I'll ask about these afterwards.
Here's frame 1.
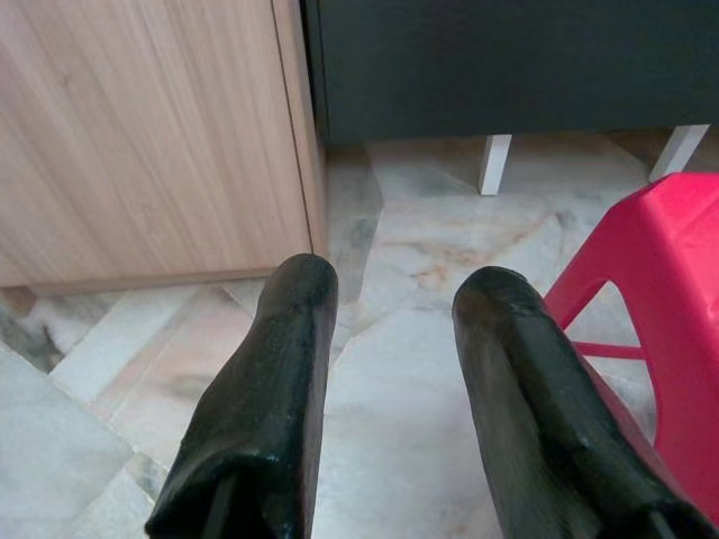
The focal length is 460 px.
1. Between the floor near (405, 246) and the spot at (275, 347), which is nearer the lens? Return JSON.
{"answer": "spot at (275, 347)"}
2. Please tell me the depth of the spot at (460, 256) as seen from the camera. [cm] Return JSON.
{"answer_cm": 91.3}
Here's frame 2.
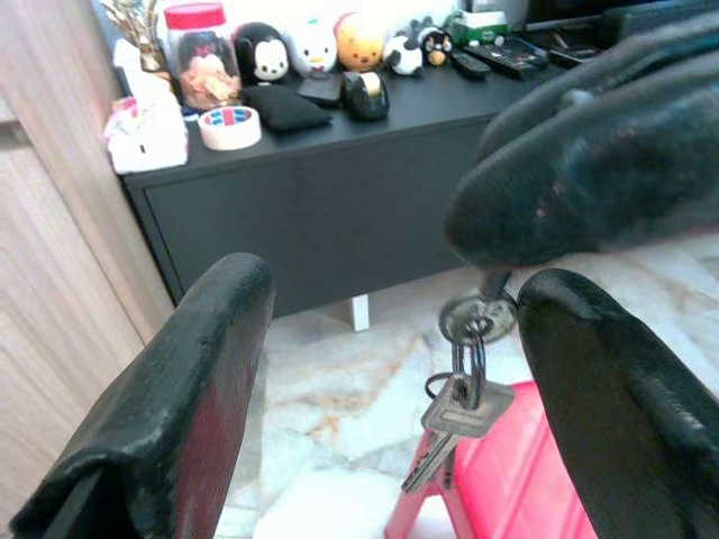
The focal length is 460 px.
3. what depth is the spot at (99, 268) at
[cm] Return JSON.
{"answer_cm": 50.8}
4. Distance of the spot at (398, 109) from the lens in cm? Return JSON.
{"answer_cm": 80.6}
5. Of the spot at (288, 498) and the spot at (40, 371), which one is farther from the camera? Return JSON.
{"answer": "spot at (288, 498)"}
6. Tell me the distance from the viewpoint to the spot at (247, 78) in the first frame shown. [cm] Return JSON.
{"answer_cm": 53.0}
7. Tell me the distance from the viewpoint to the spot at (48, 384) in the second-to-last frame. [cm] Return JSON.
{"answer_cm": 74.2}
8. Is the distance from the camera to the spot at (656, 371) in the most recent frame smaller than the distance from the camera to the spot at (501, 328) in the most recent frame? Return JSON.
{"answer": true}
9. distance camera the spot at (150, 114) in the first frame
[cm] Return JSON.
{"answer_cm": 55.5}
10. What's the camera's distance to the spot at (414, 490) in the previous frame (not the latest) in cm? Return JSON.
{"answer_cm": 62.5}
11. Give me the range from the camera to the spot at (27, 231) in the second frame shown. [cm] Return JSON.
{"answer_cm": 45.3}
